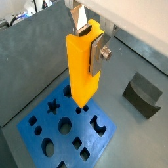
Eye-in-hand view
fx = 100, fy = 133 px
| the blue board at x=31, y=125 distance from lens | 0.346 m |
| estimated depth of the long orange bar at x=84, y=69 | 0.131 m |
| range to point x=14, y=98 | 0.365 m |
